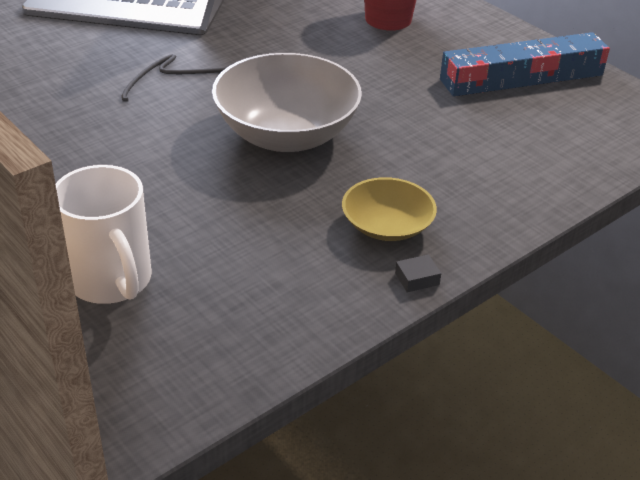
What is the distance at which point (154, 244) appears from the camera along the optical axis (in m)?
0.888

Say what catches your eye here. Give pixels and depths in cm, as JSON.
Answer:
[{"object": "bowl", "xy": [286, 100], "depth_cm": 106.2}, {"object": "box", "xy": [523, 63], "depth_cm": 109.8}]

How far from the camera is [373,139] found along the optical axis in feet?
3.375

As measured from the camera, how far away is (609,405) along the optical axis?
5.648 ft

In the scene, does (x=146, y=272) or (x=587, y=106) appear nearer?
(x=146, y=272)

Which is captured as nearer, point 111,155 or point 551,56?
point 111,155

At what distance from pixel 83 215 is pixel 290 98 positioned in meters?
0.309

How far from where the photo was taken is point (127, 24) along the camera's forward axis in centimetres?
119.3

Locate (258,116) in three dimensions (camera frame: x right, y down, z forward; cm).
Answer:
(-6.6, -13.2, 104.6)

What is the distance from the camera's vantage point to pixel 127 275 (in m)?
0.769

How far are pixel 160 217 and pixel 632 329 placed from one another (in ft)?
3.430

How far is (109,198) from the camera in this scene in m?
0.843

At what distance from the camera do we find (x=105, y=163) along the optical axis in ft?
3.216

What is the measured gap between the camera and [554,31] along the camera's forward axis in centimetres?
155.6

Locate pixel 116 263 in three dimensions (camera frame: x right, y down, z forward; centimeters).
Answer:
(-16.8, 1.9, 80.2)

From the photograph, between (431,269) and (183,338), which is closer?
(183,338)

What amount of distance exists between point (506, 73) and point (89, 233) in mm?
541

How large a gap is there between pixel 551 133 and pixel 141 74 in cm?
46.1
